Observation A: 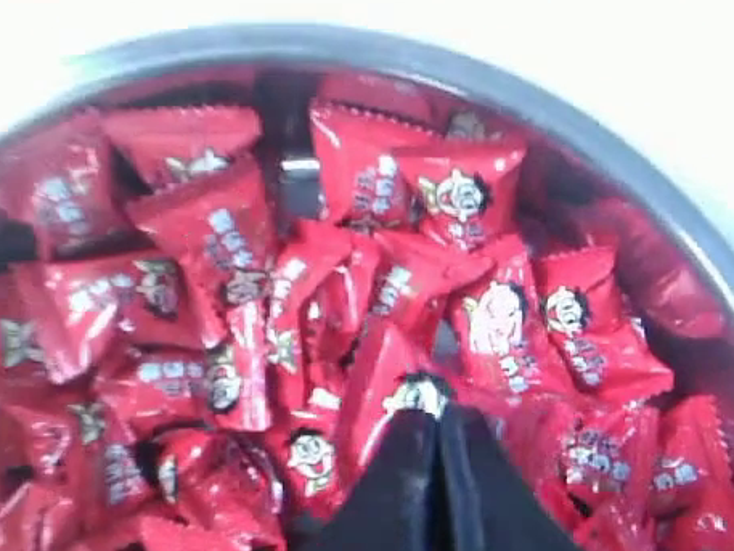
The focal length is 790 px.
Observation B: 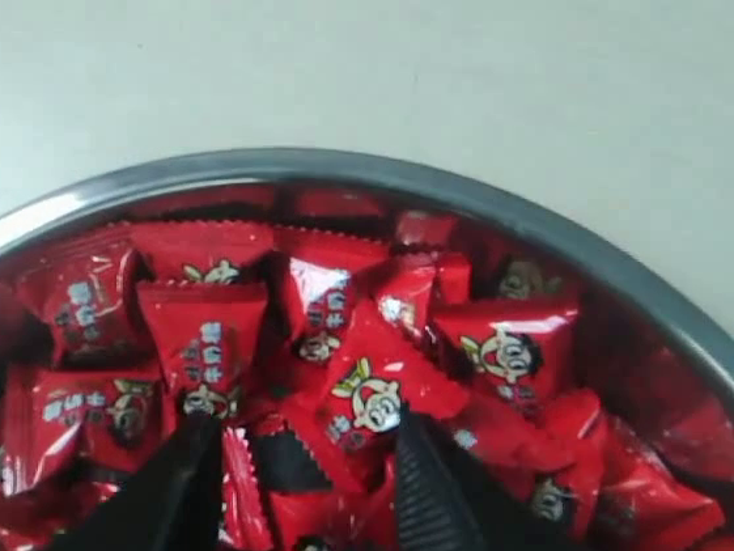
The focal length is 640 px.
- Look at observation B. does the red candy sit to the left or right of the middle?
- Left
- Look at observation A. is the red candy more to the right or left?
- Left
